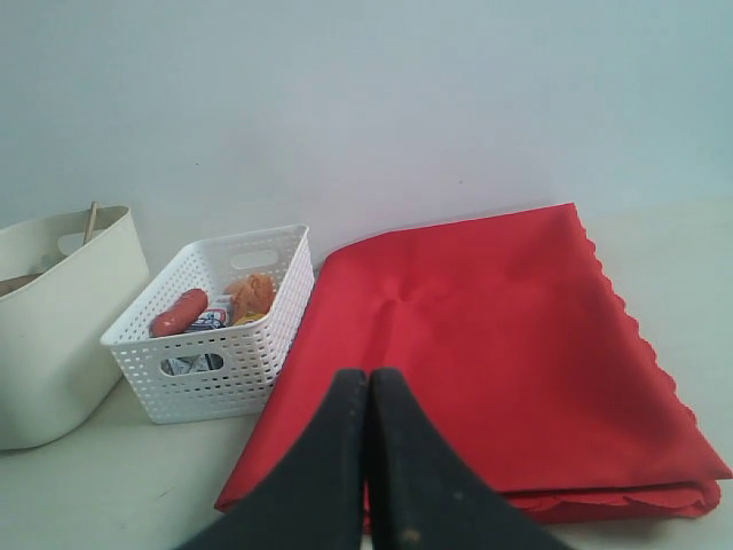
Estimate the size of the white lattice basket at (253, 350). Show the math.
Physical size: about 17.2 cm
Opposite edges: (103, 344), (301, 314)
Size in pixels = sqrt((301 - 103)^2 + (344 - 314)^2) = 200 px
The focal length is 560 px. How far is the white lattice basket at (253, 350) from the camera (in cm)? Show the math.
Distance = focal length * physical size / size in pixels = 560 * 17.2 / 200 = 48.2 cm
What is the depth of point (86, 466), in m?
0.456
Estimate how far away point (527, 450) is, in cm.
36.3
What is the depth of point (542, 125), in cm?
65.6
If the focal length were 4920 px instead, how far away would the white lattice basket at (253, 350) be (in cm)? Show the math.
Distance = focal length * physical size / size in pixels = 4920 * 17.2 / 200 = 423.1 cm
